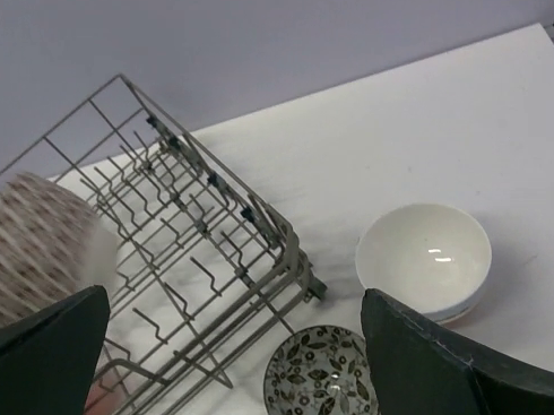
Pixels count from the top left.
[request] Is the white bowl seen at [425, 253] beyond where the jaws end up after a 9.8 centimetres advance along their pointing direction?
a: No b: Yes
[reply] b
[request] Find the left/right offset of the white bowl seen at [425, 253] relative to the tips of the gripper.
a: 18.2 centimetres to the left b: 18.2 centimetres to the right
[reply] b
